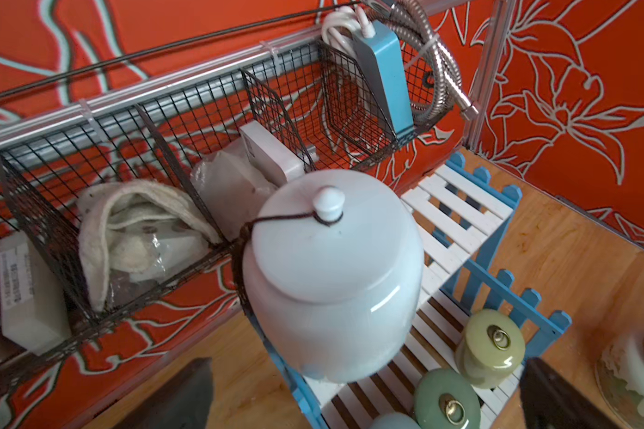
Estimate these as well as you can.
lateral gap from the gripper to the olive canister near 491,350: 17.1 centimetres to the right
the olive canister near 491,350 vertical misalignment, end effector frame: 26.8 centimetres down
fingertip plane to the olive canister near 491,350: 21.7 centimetres
